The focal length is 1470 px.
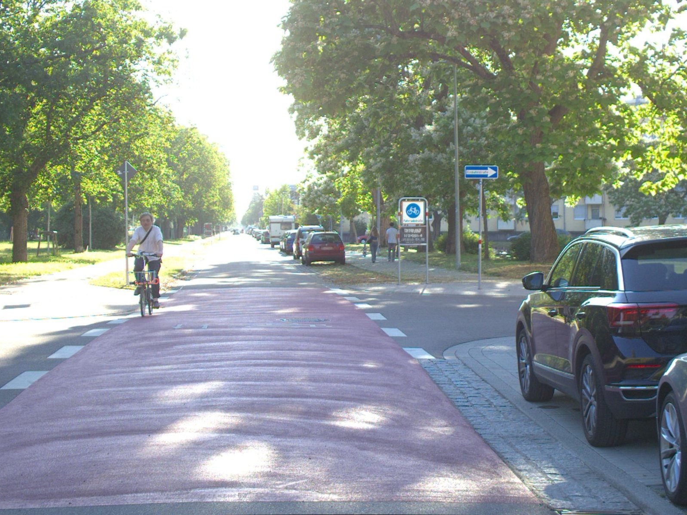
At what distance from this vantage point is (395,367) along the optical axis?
16.2 meters

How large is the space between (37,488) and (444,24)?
128ft

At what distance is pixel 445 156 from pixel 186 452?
4515cm

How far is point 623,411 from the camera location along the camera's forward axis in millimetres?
10055

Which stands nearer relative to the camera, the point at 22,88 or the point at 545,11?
the point at 545,11

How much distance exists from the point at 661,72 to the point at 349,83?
8.97 m

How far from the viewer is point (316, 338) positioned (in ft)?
65.3

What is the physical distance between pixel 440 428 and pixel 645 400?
85.5 inches

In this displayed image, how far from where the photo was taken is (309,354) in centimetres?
1736

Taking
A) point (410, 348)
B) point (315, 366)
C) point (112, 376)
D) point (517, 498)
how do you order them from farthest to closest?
1. point (410, 348)
2. point (315, 366)
3. point (112, 376)
4. point (517, 498)

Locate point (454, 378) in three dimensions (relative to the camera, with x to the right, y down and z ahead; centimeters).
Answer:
(115, 125, 1538)

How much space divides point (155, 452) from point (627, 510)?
3521 mm

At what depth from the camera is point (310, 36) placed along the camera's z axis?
40.8m

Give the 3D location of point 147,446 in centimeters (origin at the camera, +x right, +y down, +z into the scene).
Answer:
(-143, 137, 1074)

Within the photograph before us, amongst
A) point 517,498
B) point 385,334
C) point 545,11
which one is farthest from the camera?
point 545,11

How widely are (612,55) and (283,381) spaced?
31145mm

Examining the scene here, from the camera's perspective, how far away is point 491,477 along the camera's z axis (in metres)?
9.40

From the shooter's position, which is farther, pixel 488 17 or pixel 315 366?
pixel 488 17

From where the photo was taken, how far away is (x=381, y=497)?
881cm

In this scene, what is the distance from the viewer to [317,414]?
12.3 meters

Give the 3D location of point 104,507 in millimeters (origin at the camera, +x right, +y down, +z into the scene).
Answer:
(-1370, 1421, 8419)

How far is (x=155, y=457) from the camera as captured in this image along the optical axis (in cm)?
1025

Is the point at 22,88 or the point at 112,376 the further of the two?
the point at 22,88
